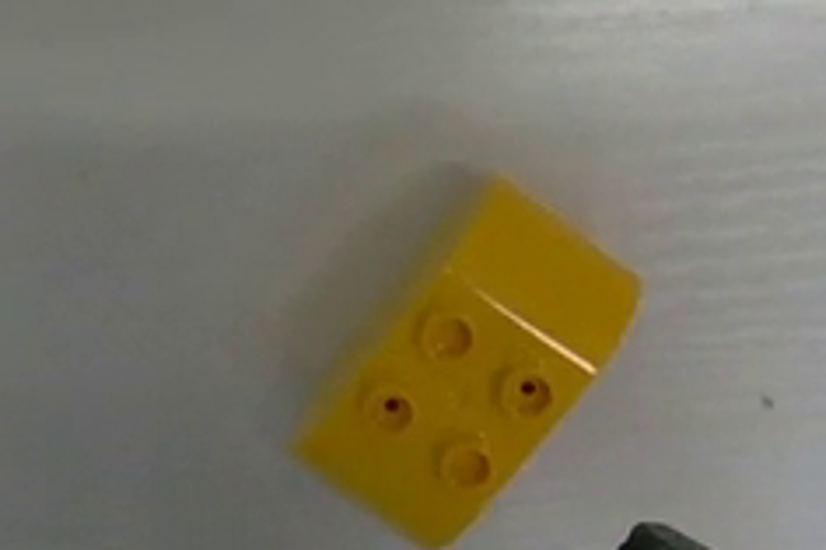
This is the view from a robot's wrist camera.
[INFO] width across the yellow lego near 512,313 (inches): 1.3
[INFO] the yellow lego near 512,313 overall length (inches): 2.3
[INFO] range to the yellow lego near 512,313 (inches): 8.8
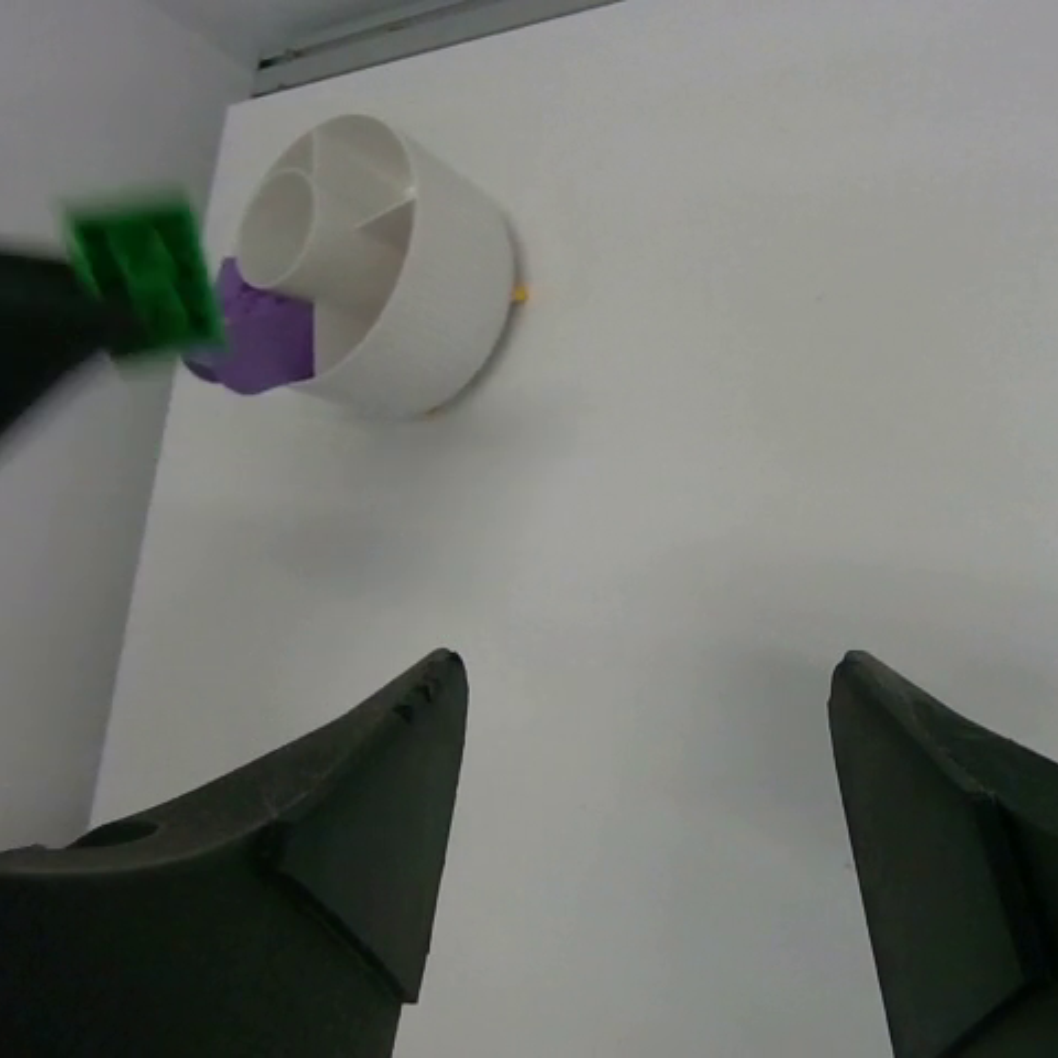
[INFO] width across the white divided bowl near 362,225 (inches): 5.6
[INFO] range to the square green brick near 135,252 (inches): 9.3
